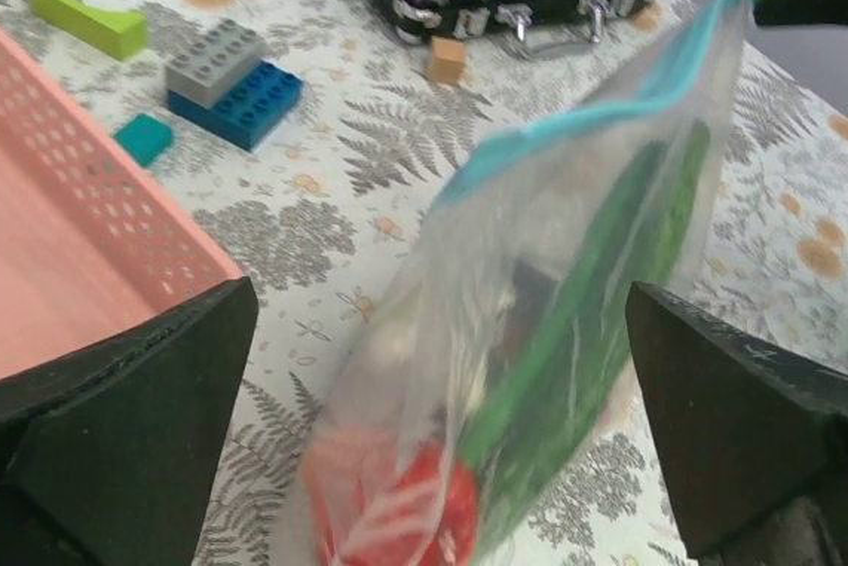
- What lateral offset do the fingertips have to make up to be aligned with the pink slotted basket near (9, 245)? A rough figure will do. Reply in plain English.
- About 225 mm left, I think.
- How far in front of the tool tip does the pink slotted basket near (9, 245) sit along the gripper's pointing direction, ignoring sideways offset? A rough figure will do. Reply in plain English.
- Estimated 117 mm.
